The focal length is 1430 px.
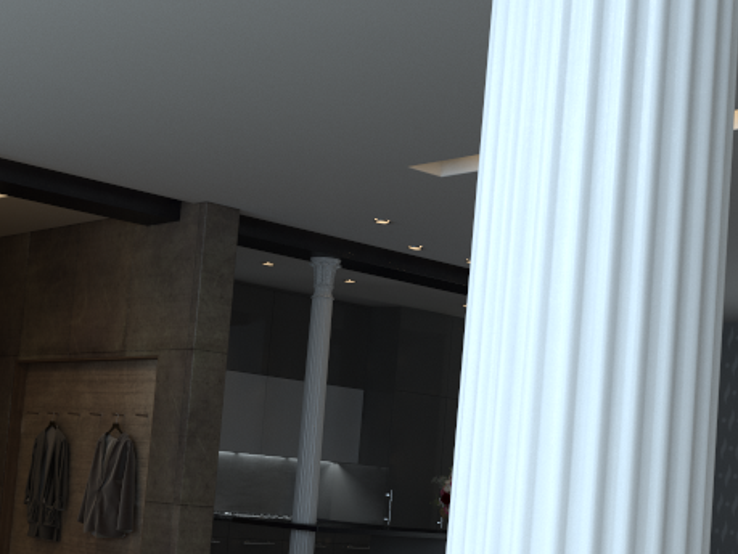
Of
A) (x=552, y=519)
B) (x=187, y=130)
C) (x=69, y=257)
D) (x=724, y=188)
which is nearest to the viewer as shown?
(x=552, y=519)

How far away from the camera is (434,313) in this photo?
544 inches

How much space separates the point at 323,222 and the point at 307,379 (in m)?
1.33

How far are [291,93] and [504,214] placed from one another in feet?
19.1

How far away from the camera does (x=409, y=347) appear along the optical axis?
1356 cm

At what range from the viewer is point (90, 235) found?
1038cm

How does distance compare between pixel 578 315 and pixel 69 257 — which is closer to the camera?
pixel 578 315

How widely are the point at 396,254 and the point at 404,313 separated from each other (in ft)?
9.12

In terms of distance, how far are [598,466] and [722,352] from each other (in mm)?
12456

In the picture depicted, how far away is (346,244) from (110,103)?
362cm

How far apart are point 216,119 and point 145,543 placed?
130 inches

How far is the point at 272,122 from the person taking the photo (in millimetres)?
7217

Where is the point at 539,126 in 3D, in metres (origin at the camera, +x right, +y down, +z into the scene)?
(0.11, -0.10, 0.92)

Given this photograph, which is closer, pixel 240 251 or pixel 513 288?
pixel 513 288

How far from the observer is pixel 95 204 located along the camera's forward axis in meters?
9.21

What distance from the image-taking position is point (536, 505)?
2.87 ft

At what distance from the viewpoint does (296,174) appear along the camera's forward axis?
8328 mm

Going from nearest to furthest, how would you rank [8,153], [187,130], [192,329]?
[187,130], [8,153], [192,329]

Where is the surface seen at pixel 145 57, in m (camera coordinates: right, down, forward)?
(-0.97, -0.95, 6.29)

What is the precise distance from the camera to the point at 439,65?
6.05m

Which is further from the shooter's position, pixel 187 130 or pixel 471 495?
pixel 187 130

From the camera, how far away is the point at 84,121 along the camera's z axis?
295 inches

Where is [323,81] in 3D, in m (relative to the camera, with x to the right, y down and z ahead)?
(-0.20, -0.86, 6.42)
